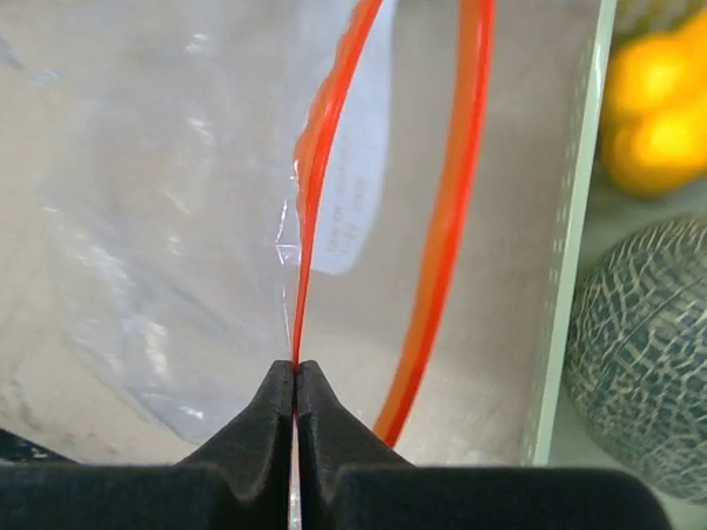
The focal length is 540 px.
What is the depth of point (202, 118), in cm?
32.7
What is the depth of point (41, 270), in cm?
36.9
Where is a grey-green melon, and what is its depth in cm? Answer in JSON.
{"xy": [648, 338], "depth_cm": 18.7}
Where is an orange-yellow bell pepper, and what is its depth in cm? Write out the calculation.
Location: (666, 88)
Opposite edges: (664, 33), (664, 193)
Span in pixels = 193 - 33 = 160 px
True span ~ 6.1 cm
Depth = focal length * true span / span in pixels = 540 * 6.1 / 160 = 20.6 cm
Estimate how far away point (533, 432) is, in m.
0.240
